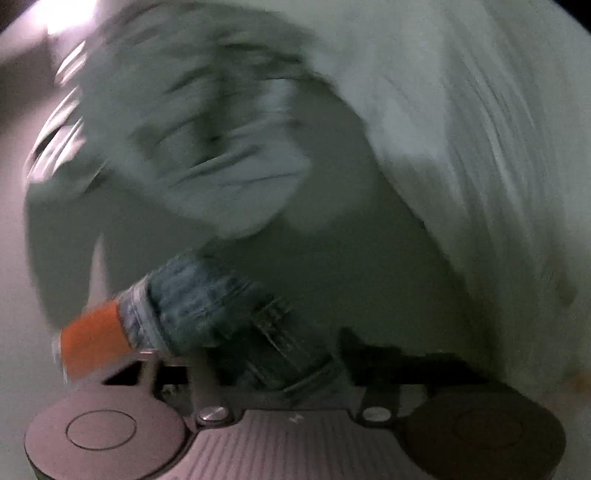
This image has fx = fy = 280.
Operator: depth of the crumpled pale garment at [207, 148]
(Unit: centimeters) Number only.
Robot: 24.4
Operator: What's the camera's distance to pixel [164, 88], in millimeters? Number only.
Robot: 205
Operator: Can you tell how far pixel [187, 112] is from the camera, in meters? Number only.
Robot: 0.219
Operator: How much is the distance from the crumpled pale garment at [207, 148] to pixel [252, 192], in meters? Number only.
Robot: 0.066
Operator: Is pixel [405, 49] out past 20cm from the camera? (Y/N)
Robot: Y
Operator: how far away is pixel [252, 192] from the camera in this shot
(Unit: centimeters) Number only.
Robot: 27.5
